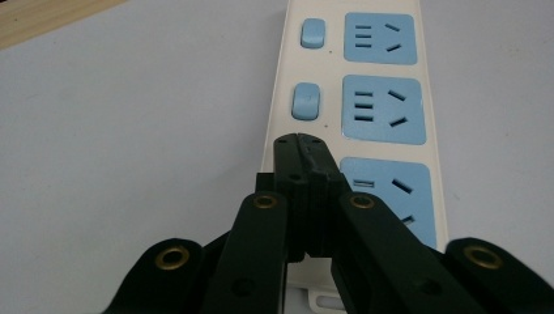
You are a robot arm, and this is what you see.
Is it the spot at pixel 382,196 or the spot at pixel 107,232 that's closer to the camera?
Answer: the spot at pixel 382,196
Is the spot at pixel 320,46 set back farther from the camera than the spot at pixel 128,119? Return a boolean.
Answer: false
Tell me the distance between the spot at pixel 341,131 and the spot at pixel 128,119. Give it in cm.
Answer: about 12.3 centimetres
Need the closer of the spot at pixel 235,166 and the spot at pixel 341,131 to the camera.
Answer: the spot at pixel 341,131
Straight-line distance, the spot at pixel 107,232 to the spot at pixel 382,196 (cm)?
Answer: about 12.7 centimetres
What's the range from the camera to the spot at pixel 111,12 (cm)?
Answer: about 20.7 centimetres
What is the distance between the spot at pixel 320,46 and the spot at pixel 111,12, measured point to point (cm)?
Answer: about 16.7 centimetres
